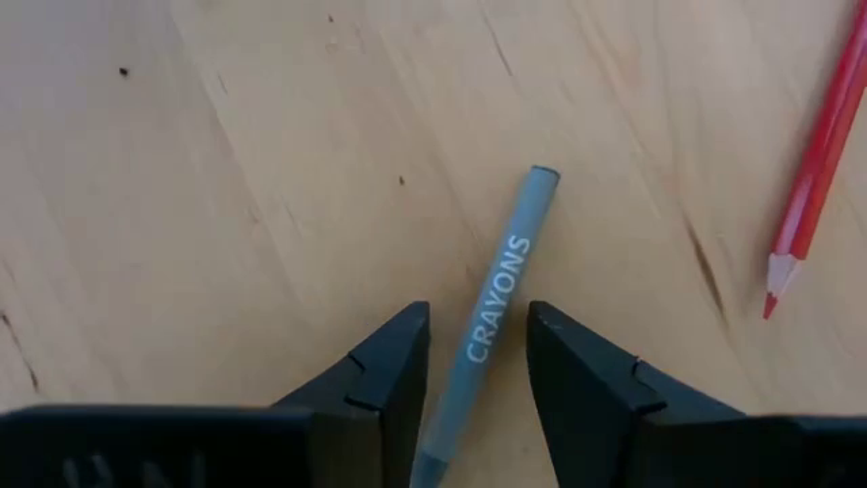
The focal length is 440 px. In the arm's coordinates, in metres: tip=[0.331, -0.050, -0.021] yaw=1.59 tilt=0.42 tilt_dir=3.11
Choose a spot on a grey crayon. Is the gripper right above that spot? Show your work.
Grey crayon: pixel (500, 297)
Where the gripper would land: (477, 325)
Offset right in the picture ≈ 0.004 m
Offset up in the picture ≈ 0.007 m
Picture right, in the arm's axes = (cos(yaw), sin(yaw)) = (cos(1.59), sin(1.59)) = (-0.019, 1.000)
Picture up, in the arm's axes = (-sin(yaw), cos(yaw)) = (-1.000, -0.019)
Move = offset right · picture right + offset up · picture up = 0.004 · (-0.019, 1.000) + 0.007 · (-1.000, -0.019) = (-0.007, 0.004) m
Goal = tip + move = (0.331, -0.050) + (-0.007, 0.004) = (0.324, -0.046) m
Length of the move = √((-0.007)² + 0.004²) = 0.008 m
Lined up (within 0.02 m)? 0.008 < 0.02, so yes
